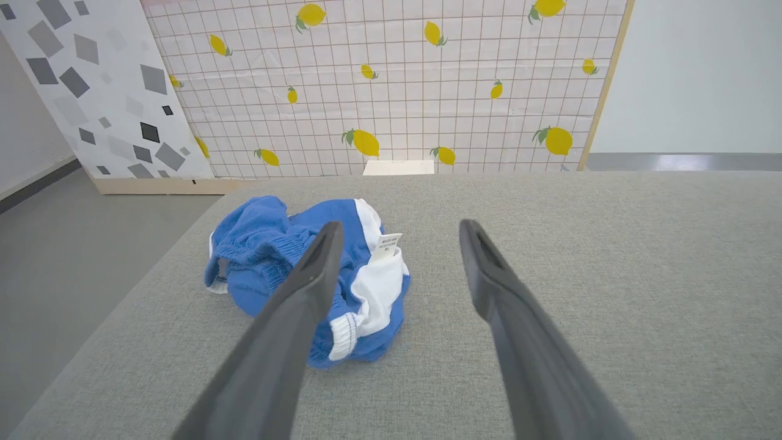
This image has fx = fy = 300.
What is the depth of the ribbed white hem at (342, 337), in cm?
19.1
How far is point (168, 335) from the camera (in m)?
0.265
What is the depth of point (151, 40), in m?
0.823
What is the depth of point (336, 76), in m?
0.847
